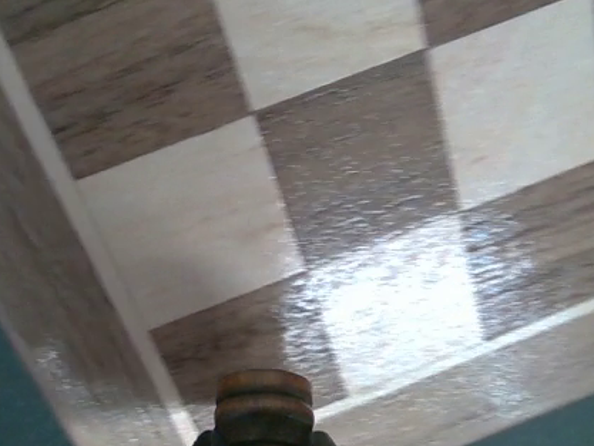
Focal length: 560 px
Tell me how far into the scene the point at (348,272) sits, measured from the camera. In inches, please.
4.1
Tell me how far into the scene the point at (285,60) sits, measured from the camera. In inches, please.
3.5
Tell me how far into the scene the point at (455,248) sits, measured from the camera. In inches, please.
4.2
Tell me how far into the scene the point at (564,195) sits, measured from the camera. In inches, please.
4.3
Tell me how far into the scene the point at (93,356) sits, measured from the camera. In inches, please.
3.8
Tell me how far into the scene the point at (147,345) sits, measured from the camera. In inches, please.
3.9
